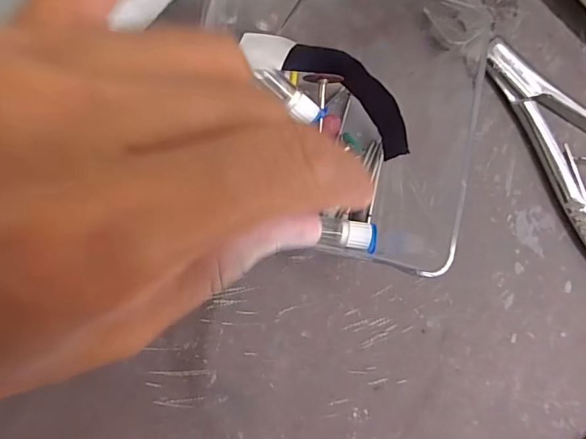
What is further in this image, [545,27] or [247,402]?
[545,27]

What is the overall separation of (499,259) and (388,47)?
119 mm

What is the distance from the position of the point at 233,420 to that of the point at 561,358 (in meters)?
0.172

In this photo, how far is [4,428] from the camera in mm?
169

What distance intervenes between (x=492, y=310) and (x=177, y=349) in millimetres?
156

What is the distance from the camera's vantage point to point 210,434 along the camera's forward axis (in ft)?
0.611

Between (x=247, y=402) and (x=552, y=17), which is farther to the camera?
(x=552, y=17)

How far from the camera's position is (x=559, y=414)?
22.4cm

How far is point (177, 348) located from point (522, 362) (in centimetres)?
17.3

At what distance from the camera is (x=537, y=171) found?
226 mm

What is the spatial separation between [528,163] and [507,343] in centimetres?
9.3

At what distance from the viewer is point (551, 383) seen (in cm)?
22.4

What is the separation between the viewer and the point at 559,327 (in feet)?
0.741

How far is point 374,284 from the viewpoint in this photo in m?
0.207

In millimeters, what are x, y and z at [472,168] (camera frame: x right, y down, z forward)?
(90, -25, 220)

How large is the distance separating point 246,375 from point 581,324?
0.582ft

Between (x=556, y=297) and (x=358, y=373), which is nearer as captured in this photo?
(x=358, y=373)

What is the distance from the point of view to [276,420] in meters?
0.193

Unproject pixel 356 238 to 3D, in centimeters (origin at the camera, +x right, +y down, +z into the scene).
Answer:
(2.7, 0.8, 18.4)

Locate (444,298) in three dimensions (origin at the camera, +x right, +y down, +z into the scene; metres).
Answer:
(0.075, 0.040, 0.213)

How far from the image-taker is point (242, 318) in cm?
19.1
